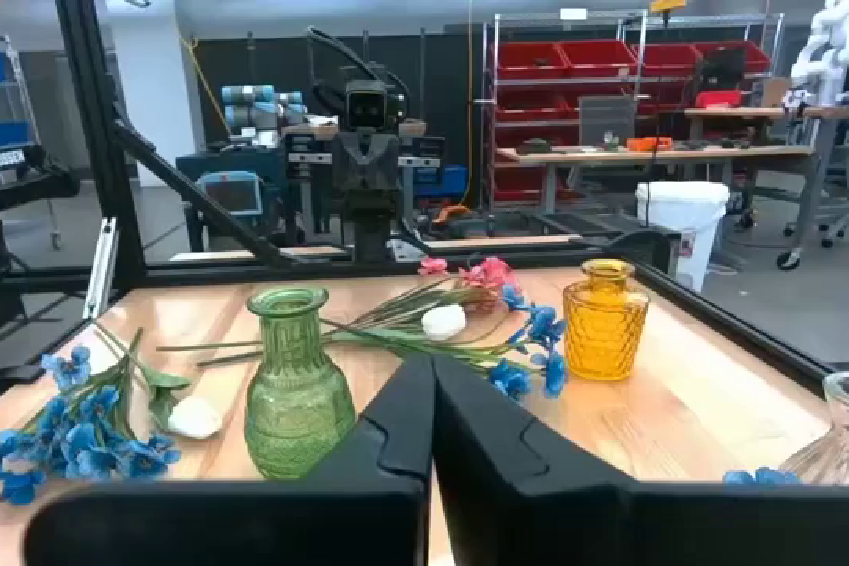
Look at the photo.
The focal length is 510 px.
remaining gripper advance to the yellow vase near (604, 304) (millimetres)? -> It's 304mm.
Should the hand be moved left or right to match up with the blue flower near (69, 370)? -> Confirmed: left.
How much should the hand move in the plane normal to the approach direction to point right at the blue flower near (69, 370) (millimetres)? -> In the gripper frame, pointing the fingers straight at the blue flower near (69, 370) calls for a shift of 225mm to the left and 119mm down.
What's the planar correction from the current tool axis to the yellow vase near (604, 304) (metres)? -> The sideways and vertical offset from the gripper's axis to the yellow vase near (604, 304) is 0.176m to the right and 0.111m down.
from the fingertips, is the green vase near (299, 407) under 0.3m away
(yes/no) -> yes
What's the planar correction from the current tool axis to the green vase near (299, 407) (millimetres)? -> To center the green vase near (299, 407) on the tool axis, the gripper moves 63mm to the left and 123mm down.
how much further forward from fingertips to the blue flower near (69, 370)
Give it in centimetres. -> Around 20.5cm to go.
